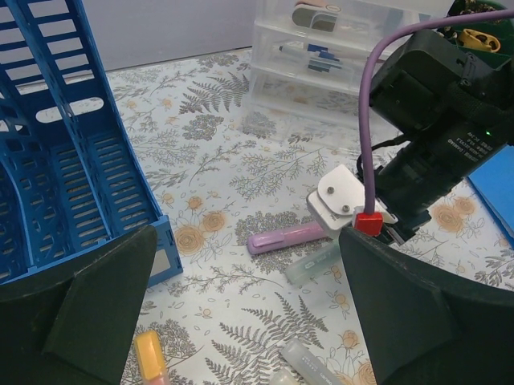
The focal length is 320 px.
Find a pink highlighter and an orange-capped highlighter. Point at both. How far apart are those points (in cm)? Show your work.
Pink highlighter: pixel (270, 241), depth ~ 38.5 cm
Orange-capped highlighter: pixel (150, 358), depth ~ 30.4 cm
Offset in the image plane ~ 16.0 cm
Depth offset = 38.5 - 30.4 = 8.1 cm
Straight-line distance = sqrt(offset in the image plane**2 + depth offset**2) = sqrt(16.0**2 + 8.1**2) = 17.9 cm
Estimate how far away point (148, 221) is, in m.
0.40
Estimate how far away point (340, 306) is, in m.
0.36
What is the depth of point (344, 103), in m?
0.54
